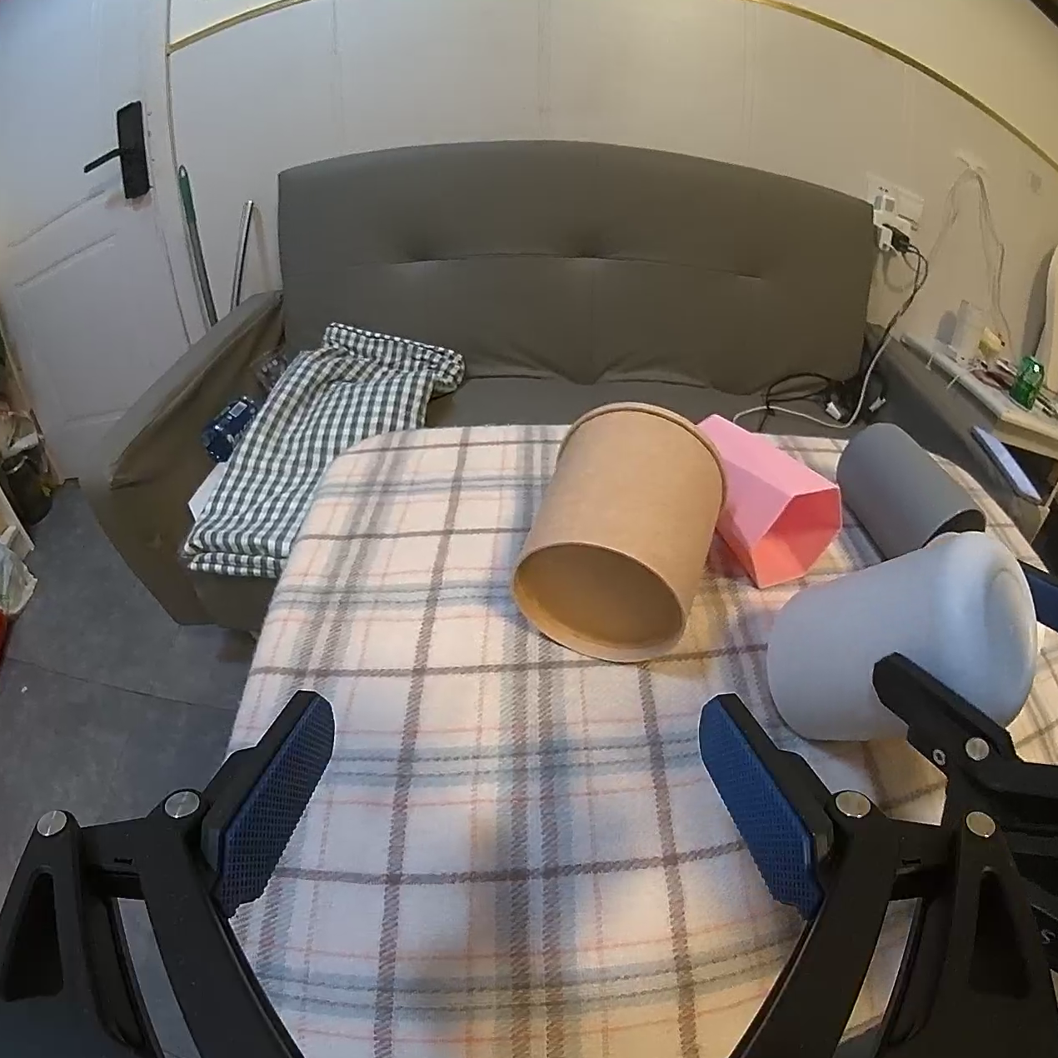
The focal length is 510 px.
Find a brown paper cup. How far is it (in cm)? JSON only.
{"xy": [619, 600], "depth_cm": 20.9}
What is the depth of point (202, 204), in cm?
75.5
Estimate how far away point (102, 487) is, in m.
0.498
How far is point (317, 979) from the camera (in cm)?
12.2
